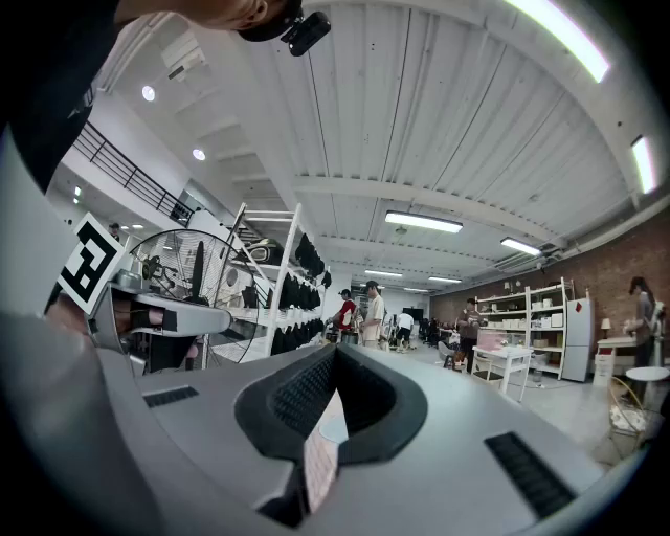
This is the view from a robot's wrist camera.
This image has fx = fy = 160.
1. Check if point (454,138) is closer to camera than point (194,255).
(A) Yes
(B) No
B
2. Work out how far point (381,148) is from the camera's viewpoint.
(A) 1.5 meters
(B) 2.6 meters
A
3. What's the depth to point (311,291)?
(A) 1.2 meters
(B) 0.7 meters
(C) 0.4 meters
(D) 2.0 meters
D
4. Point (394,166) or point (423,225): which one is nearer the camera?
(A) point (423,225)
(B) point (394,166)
B
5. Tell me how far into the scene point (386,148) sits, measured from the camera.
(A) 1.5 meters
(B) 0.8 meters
A
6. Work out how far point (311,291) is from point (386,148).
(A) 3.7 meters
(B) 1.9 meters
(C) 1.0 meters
B
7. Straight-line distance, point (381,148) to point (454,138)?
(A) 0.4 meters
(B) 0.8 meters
B
